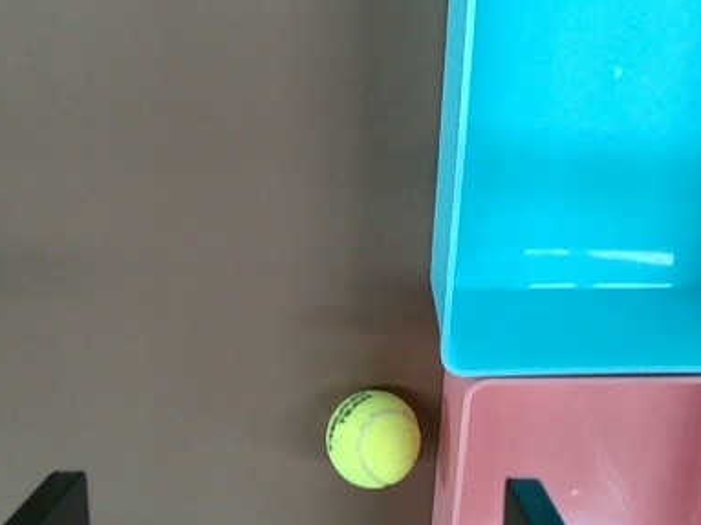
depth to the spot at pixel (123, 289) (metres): 0.490
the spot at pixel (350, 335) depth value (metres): 0.514
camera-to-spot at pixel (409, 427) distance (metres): 0.505
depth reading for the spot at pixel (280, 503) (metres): 0.565
